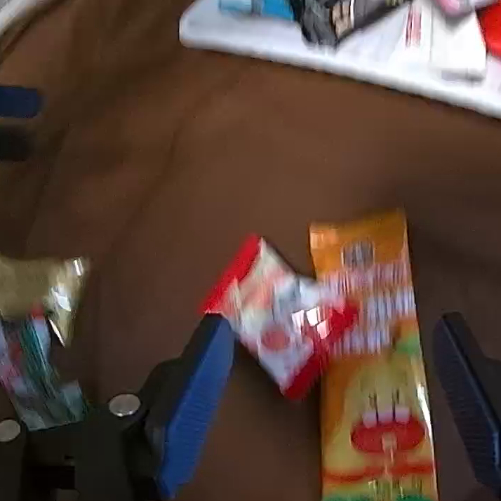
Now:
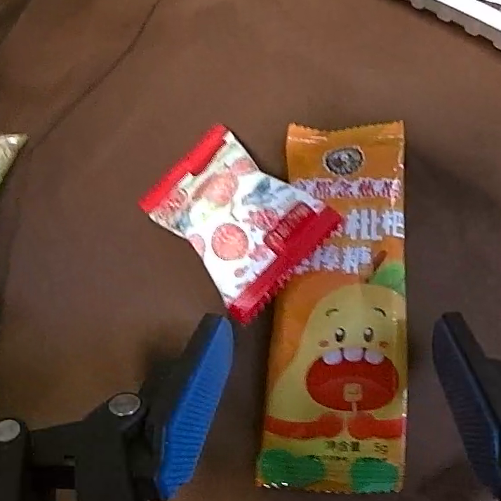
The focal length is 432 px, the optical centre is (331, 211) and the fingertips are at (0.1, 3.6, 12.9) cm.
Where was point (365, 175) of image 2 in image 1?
[377, 262]
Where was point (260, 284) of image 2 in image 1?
[305, 368]
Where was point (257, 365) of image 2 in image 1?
[312, 432]
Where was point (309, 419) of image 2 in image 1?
[357, 467]
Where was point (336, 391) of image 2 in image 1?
[375, 442]
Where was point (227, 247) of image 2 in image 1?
[274, 340]
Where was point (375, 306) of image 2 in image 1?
[398, 371]
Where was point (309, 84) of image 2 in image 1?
[322, 183]
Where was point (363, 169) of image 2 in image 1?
[374, 257]
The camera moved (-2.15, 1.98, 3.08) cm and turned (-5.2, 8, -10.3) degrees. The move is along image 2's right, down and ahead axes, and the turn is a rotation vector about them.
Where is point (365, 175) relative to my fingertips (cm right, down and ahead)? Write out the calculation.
Same point in image 1: (377, 262)
Lens distortion: small
With the camera's turn undone = (377, 262) rotated by (5.2, -8, 10.3) degrees = (310, 225)
Shift in x = 310 − 365 = -55 px
Pixels from centre = 310 − 331 = -21 px
Depth = (focal length × move right − pixels from centre × move ahead) / shift = (432 × (-2.15) − (-21) × 3.08) / (-55) = (-928.8 − (-64.68)) / (-55) = -864.12 / (-55) = 15.7 cm
Right of the camera = (x − centre x) × depth / focal length = (365 − 331) × 15.7 / 432 = 1.2 cm
Down from the camera = (y − centre y) × depth / focal length = (175 − 211) × 15.7 / 432 = -1.3 cm
Offset = (right, down, depth) − fingertips = (1.2, -1.3, 15.7) − (0.1, 3.6, 12.9) = (1.1, -4.9, 2.8) cm
Between the fingers? no
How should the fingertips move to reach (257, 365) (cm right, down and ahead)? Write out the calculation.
Same point in image 1: (312, 432)
Lens distortion: large, but it mostly cancels out here
With the camera's turn undone = (312, 432) rotated by (5.2, -8, 10.3) degrees = (218, 377)
Shift in x = 218 − 257 = -39 px
Pixels from centre = 218 − 331 = -113 px
Depth = (focal length × move right − pixels from centre × move ahead) / shift = (432 × (-2.15) − (-113) × 3.08) / (-39) = (-928.8 − (-348.04)) / (-39) = -580.76 / (-39) = 14.9 cm
Right of the camera ≈ -2.7 cm
Down from the camera ≈ 5.6 cm
Offset = (right, down, depth) − fingertips = (-2.7, 5.6, 14.9) − (0.1, 3.6, 12.9) = (-2.8, 2.0, 2.0) cm
Between the fingers? no
